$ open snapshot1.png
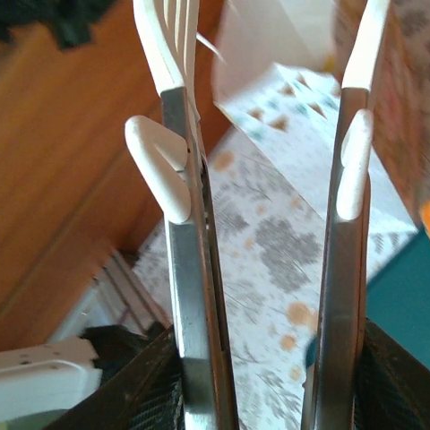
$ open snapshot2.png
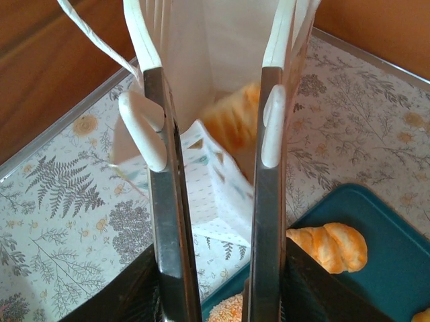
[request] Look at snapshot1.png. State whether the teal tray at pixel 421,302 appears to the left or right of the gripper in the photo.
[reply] right
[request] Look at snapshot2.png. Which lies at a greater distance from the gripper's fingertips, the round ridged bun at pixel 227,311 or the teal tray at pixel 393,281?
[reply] teal tray
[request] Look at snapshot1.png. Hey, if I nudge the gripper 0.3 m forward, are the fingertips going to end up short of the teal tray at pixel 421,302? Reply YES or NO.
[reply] NO
